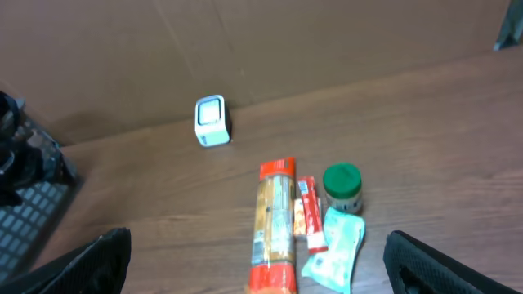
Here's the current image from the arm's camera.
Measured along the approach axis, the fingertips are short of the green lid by 13.1 in.
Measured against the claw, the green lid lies right.
